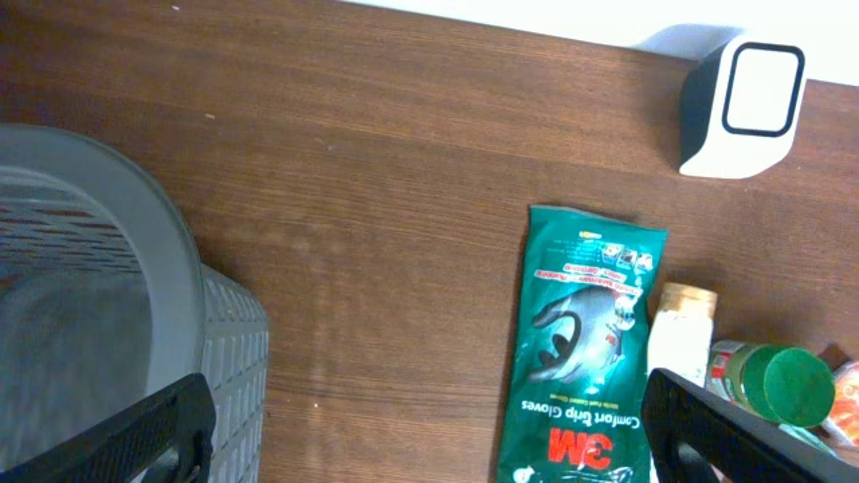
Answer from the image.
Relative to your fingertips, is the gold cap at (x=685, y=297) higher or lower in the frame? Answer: Higher
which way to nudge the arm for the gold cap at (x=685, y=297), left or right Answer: Right
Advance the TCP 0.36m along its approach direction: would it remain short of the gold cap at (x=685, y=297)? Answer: No
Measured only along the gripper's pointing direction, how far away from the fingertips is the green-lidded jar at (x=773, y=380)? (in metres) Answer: 0.208m
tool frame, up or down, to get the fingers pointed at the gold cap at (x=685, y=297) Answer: Down
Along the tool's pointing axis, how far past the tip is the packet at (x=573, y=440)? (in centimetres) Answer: 21.1cm
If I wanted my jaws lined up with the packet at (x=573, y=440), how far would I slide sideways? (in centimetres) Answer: Right by 13.4cm
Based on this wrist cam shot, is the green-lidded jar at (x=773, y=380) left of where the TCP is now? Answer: No
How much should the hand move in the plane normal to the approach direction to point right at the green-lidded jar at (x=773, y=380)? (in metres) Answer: Right by 0.292m, down by 0.194m
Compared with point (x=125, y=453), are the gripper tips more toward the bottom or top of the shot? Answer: Top
